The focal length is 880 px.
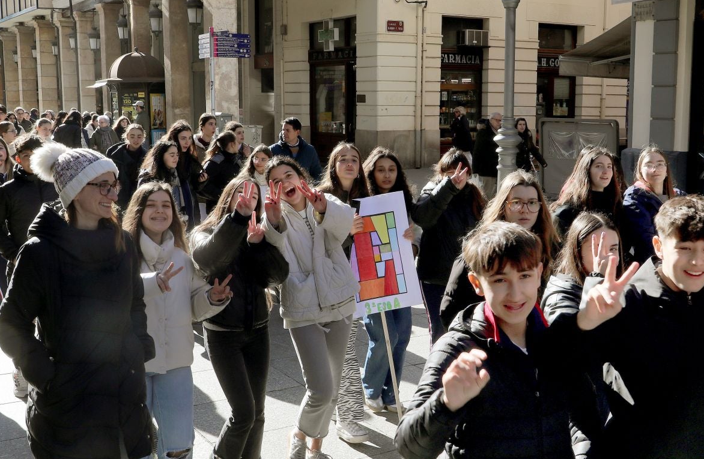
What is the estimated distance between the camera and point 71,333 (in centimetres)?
379

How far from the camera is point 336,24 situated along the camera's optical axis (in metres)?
25.4

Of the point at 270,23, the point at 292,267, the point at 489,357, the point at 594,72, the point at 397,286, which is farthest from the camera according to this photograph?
the point at 270,23

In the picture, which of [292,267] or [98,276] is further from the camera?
[292,267]

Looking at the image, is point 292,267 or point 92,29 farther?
point 92,29

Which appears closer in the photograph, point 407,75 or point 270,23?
point 407,75

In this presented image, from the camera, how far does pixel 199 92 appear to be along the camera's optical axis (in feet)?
101

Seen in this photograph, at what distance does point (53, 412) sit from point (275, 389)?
3239mm

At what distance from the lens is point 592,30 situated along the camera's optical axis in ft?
88.1

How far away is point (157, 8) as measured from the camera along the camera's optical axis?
24406 mm

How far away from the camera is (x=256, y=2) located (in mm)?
29119

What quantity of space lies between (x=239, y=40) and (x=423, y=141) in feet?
21.3

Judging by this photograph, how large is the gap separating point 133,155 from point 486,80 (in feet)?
50.9

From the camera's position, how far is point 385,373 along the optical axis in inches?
250

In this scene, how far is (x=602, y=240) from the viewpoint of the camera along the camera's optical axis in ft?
12.3

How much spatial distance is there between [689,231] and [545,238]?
191 centimetres

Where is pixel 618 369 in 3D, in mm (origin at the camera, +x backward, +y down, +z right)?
(-2879, 468, 891)

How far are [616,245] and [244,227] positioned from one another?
76.6 inches

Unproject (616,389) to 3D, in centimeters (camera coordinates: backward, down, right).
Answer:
(-291, 54, 90)

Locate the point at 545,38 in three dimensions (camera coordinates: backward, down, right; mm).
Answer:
(-26266, -5719, 5772)

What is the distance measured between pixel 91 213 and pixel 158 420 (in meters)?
1.28

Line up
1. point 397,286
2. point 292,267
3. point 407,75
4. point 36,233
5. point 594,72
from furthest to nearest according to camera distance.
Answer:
point 407,75, point 594,72, point 397,286, point 292,267, point 36,233

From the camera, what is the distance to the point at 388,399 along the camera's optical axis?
21.1 ft
